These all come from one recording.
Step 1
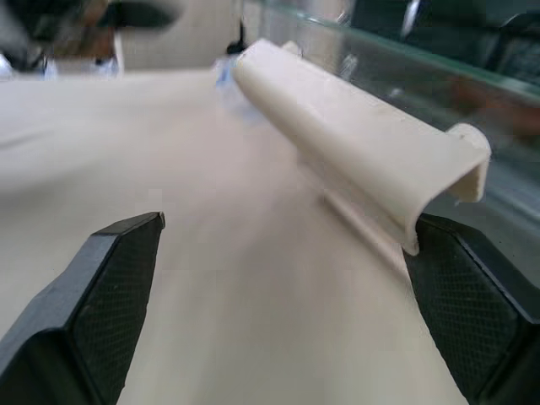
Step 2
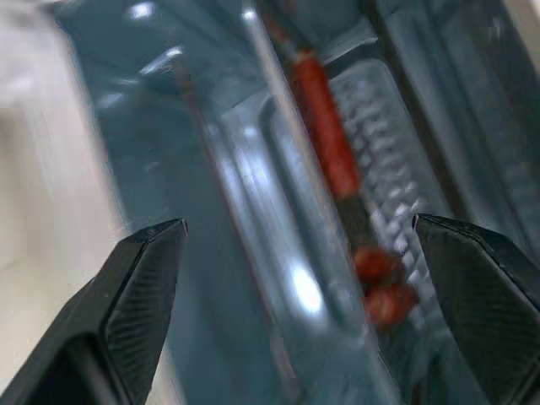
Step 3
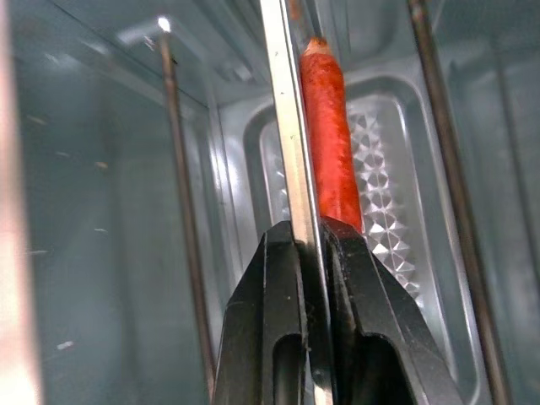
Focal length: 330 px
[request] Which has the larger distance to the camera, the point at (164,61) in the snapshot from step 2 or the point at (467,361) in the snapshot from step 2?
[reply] the point at (164,61) in the snapshot from step 2
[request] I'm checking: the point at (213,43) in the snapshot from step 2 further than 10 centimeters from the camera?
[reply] yes
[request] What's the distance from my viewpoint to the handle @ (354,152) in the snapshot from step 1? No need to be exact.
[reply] approx. 9 centimeters
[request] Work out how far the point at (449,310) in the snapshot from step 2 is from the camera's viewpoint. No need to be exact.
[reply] approx. 8 centimeters
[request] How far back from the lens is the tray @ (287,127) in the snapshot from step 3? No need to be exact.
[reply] approx. 8 centimeters
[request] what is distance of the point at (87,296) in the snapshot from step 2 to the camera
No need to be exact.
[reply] approx. 6 centimeters
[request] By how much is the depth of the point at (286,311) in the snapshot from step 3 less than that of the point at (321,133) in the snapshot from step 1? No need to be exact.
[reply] 4 centimeters
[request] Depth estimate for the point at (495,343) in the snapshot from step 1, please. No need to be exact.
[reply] approx. 6 centimeters
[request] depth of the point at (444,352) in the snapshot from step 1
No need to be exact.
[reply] approx. 7 centimeters
